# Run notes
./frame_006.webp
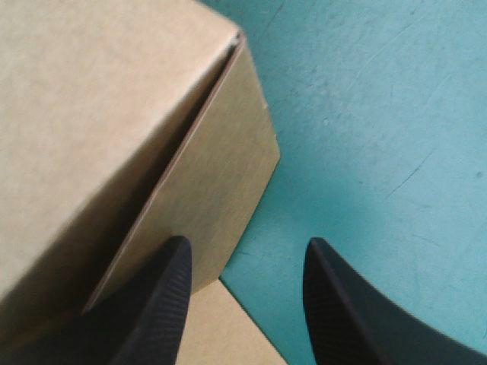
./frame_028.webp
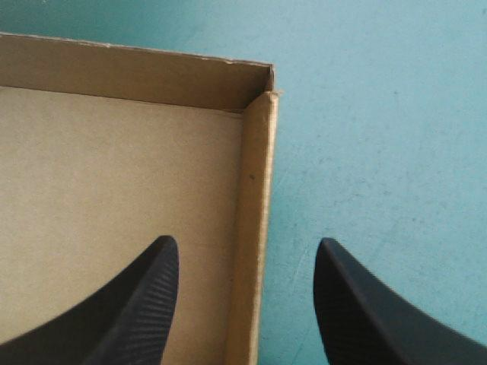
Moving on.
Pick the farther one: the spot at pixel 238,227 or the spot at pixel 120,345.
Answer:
That's the spot at pixel 238,227.
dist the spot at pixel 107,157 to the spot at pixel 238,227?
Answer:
Around 100 mm.
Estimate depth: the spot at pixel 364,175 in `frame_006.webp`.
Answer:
261 mm, roughly.
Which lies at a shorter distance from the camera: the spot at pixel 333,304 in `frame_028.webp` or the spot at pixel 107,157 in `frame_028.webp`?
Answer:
Pretty sure it's the spot at pixel 333,304 in `frame_028.webp`.
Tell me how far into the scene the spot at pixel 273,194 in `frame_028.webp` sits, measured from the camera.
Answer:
261 mm, roughly.
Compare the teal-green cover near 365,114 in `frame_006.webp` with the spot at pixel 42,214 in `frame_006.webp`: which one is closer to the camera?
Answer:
It looks like the spot at pixel 42,214 in `frame_006.webp` is nearer.
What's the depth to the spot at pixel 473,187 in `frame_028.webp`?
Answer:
265 mm or so.
